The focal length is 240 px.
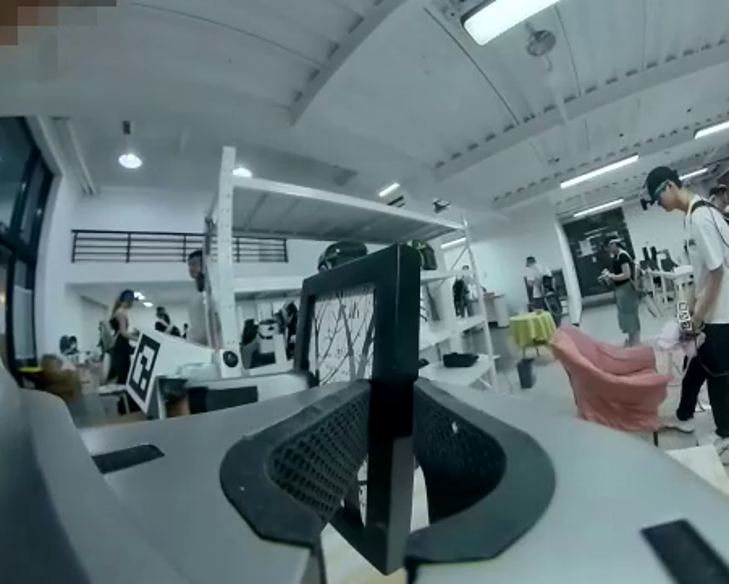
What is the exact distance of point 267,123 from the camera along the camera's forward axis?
1.605m

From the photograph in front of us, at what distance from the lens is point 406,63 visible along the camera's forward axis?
4.225 ft

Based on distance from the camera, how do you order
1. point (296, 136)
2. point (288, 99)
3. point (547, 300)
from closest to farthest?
point (288, 99) < point (296, 136) < point (547, 300)

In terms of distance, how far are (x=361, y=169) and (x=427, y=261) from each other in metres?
1.324

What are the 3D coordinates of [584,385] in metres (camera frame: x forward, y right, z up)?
(1.055, 1.235, -0.582)

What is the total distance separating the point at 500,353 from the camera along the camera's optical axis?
3.850 meters

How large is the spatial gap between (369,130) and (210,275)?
186.5cm

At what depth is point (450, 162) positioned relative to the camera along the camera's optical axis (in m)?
2.658

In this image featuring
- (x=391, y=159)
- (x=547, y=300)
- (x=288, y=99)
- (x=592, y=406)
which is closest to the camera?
(x=592, y=406)

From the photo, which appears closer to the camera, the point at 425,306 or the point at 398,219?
the point at 398,219

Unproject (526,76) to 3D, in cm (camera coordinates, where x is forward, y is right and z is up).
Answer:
(131.2, 133.0, 178.5)

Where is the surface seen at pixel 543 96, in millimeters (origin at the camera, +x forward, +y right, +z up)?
(1499, 1673, 1823)

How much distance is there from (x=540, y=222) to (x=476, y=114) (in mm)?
3709

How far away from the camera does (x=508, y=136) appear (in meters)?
2.055

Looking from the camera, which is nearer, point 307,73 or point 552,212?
point 307,73

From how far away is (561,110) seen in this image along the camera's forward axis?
4.662 feet

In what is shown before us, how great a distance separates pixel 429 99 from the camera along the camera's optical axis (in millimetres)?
1664

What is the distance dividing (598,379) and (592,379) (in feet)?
0.124

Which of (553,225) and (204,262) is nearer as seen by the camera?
(204,262)

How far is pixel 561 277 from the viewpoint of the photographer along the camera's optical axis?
162.29 inches

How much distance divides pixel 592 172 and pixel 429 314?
9.967 ft

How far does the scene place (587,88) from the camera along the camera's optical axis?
49.83 inches

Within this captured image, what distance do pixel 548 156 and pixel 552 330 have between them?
8.201 ft
